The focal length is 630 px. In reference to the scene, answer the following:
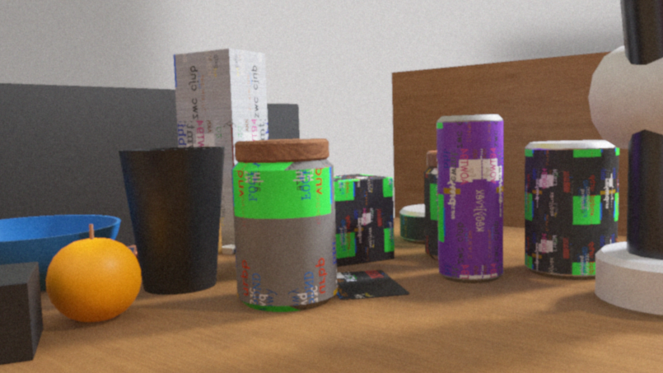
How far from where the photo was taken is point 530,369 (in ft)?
1.056

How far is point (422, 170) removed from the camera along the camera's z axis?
3.462 ft

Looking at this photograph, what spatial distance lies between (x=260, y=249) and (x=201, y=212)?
85 millimetres

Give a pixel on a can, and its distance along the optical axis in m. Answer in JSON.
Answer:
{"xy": [569, 206], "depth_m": 0.494}

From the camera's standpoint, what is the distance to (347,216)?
57.7cm

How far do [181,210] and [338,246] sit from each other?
15.6 centimetres

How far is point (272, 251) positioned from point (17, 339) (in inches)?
6.31

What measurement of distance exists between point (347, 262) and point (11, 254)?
0.276 meters

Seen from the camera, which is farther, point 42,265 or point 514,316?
point 42,265

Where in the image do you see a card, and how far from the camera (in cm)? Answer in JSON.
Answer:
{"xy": [367, 285], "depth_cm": 50.3}

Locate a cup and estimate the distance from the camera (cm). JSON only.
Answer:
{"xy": [175, 215], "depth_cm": 48.5}

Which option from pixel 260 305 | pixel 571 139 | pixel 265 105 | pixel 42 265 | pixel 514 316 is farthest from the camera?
pixel 571 139

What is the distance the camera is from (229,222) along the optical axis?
0.676 meters

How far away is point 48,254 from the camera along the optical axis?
1.604 feet

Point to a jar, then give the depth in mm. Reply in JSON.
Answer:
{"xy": [284, 224], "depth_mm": 428}

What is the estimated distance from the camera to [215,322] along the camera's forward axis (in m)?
0.421

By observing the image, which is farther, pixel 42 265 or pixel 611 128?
pixel 42 265

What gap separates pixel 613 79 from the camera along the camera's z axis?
424 mm

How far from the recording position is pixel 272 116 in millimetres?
1841

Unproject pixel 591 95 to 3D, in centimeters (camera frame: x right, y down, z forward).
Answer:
(18.3, -6.4, 43.9)

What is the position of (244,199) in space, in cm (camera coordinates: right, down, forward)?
(-6.0, 0.9, 43.6)
